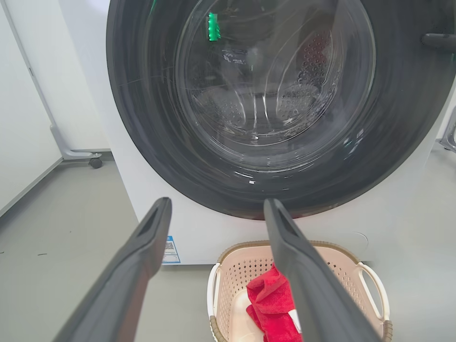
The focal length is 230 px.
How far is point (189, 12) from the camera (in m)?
0.311
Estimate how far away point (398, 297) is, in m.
0.501
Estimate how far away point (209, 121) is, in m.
0.406
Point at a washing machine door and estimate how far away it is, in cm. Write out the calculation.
Location: (146, 95)
Opposite edges: (118, 109), (440, 109)
Apparent size = 440 − 118 = 322 px
Physical size ≈ 45.6 cm
Distance from the camera = focal length × physical size ÷ apparent size = 230 × 45.6 ÷ 322 = 32.6 cm
